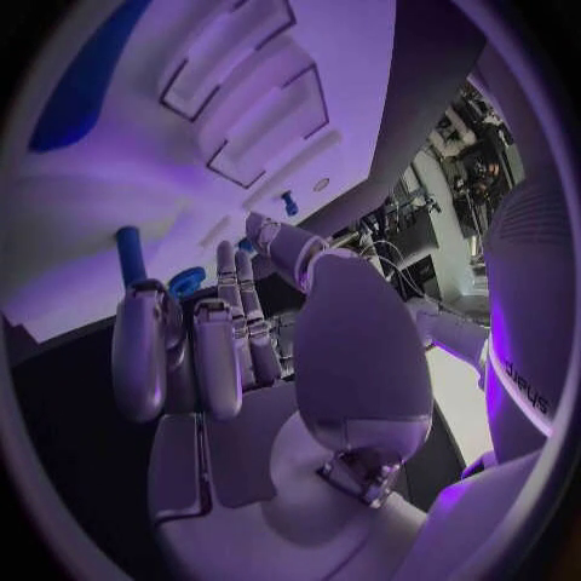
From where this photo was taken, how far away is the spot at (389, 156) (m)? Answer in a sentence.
The camera is separated from the spot at (389, 156) by 0.201 m.
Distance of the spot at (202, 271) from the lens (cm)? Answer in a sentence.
The spot at (202, 271) is at a depth of 23.9 cm.
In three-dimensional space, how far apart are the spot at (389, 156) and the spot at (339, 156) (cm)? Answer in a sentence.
The actual distance between the spot at (389, 156) and the spot at (339, 156) is close to 13.3 cm.
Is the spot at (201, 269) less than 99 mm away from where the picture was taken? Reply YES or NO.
NO.
